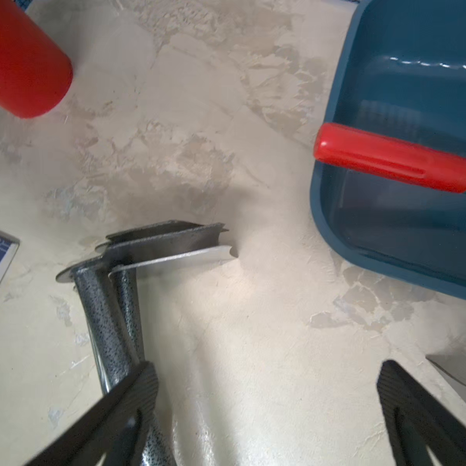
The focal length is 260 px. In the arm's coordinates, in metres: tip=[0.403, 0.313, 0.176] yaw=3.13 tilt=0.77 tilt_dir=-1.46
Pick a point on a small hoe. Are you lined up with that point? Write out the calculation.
Small hoe: pixel (463, 178)
Where the gripper would land if it went straight down: (287, 341)
Error right in the image ≈ 0.129 m
Error up in the image ≈ 0.108 m
Image right, in the arm's axes = (cos(yaw), sin(yaw)) = (cos(3.13), sin(3.13)) = (-1.000, 0.012)
Image up, in the arm's axes = (-sin(yaw), cos(yaw)) = (-0.012, -1.000)
Move = error right × image right + error up × image up = 0.129 × (-1.000, 0.012) + 0.108 × (-0.012, -1.000) = (-0.130, -0.106) m
Goal = tip + move = (0.403, 0.313) + (-0.130, -0.106) = (0.273, 0.207) m
Length of the move = √((-0.130)² + (-0.106)²) = 0.168 m
Lined up (within 0.02 m)? 0.168 ≥ 0.02, so no
